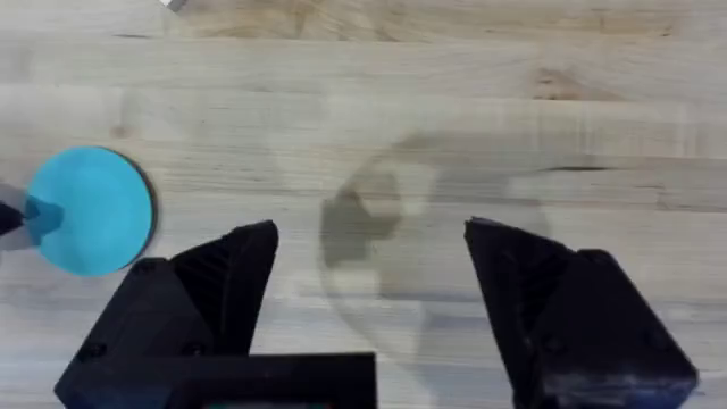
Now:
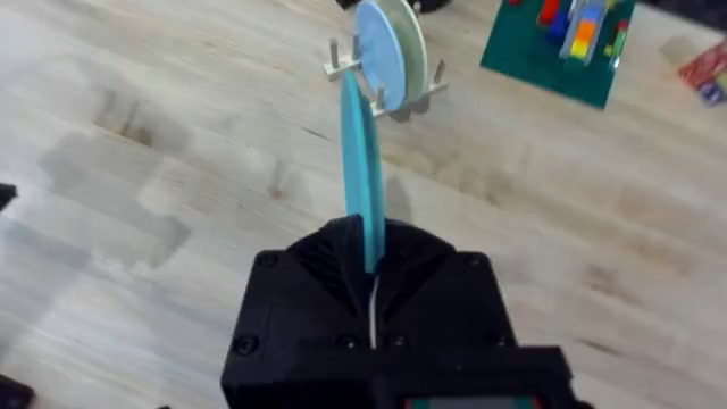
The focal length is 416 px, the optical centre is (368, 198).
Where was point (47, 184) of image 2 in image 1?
out of view
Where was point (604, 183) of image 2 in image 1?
out of view
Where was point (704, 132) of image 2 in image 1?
out of view
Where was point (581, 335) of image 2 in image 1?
[550, 165]
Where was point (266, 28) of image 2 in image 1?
out of view
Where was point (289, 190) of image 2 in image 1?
[130, 121]
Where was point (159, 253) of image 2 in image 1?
[18, 253]
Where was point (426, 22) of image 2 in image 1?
out of view
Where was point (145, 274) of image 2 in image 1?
[14, 281]
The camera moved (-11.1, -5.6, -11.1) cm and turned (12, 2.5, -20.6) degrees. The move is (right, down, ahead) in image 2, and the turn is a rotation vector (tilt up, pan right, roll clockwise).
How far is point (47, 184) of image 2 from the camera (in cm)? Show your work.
Same point in image 1: out of view, so can't triangulate
Depth ≈ 48.2 cm
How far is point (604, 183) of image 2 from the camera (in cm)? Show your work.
Same point in image 1: out of view, so can't triangulate
Depth ≈ 49.5 cm
